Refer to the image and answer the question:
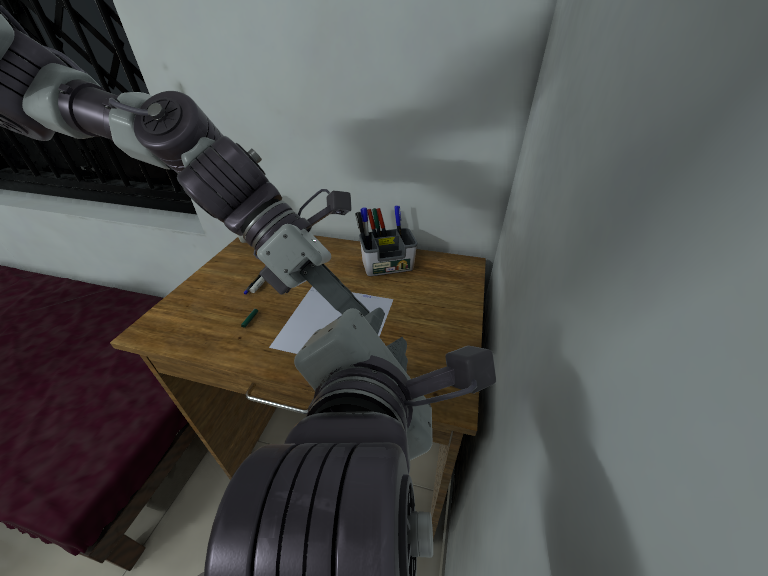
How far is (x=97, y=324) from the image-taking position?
131.8 cm

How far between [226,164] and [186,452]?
1324 mm

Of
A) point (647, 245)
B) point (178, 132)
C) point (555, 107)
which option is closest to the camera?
point (647, 245)

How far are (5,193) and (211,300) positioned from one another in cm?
149.6

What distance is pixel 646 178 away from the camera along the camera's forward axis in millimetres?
187

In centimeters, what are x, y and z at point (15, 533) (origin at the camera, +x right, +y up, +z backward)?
(-118.1, -78.7, -105.7)

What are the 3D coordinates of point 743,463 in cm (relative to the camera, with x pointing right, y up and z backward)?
(11.2, -5.5, -10.3)

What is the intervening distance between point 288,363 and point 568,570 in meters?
0.532

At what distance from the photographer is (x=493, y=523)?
42.4 centimetres

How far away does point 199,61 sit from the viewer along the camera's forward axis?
2.644 feet

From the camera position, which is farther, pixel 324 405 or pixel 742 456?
pixel 324 405

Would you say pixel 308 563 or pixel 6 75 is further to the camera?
pixel 6 75

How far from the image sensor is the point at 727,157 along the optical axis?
0.425ft

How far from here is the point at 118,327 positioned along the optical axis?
4.282 ft

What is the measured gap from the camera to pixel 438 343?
0.680 m

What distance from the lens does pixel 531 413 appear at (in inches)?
13.23

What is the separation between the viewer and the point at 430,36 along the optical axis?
66.0cm

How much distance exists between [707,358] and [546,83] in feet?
1.931

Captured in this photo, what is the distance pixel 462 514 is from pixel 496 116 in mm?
878

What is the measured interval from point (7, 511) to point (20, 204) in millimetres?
1204

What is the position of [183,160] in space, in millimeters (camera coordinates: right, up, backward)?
(-216, 137, -356)

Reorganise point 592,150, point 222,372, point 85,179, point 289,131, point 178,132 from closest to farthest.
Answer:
point 592,150 → point 178,132 → point 222,372 → point 289,131 → point 85,179
